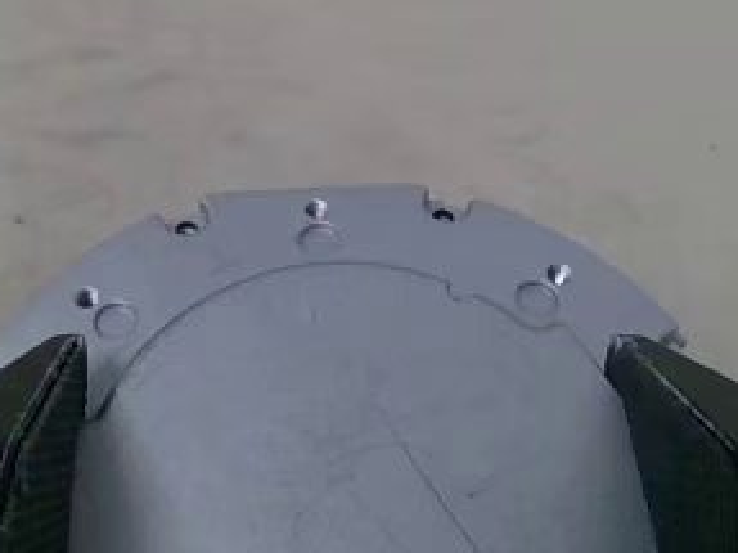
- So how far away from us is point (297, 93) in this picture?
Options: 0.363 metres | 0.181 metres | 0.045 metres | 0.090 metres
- 0.181 metres
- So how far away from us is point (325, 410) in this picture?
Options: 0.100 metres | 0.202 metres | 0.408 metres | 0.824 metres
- 0.100 metres
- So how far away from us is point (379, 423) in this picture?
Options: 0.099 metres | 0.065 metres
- 0.099 metres
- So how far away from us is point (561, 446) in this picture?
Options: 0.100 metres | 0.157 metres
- 0.100 metres
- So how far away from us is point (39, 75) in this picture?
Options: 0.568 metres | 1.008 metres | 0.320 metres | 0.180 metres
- 0.180 metres
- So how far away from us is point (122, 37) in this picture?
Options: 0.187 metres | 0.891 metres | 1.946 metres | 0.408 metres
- 0.187 metres
